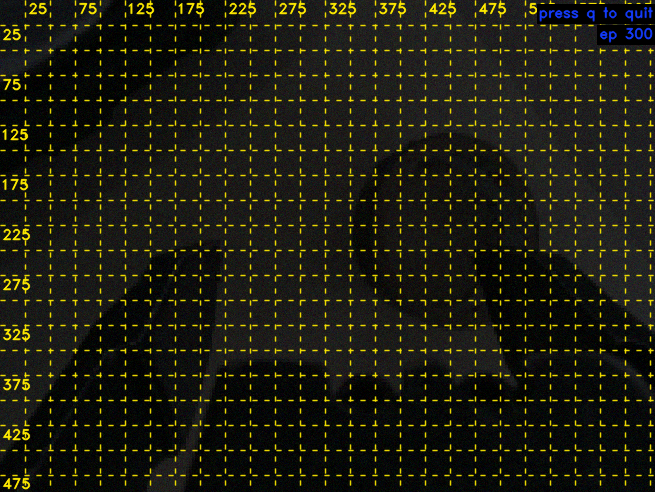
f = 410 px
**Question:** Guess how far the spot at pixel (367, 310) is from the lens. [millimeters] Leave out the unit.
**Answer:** 121

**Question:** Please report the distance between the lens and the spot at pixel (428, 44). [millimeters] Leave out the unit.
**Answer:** 133

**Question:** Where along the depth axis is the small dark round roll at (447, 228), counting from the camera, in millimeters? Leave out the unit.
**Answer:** 123

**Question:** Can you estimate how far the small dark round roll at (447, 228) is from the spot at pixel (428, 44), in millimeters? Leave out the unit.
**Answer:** 62

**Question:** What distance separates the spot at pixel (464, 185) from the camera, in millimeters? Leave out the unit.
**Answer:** 128

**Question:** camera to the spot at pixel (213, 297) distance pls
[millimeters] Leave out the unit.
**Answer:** 106

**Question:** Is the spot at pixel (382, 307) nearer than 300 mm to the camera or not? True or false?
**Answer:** true

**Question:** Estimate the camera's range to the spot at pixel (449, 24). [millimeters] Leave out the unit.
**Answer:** 136

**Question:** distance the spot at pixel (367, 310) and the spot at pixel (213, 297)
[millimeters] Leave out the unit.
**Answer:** 45

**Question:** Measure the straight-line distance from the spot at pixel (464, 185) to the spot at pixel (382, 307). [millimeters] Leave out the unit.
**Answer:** 46

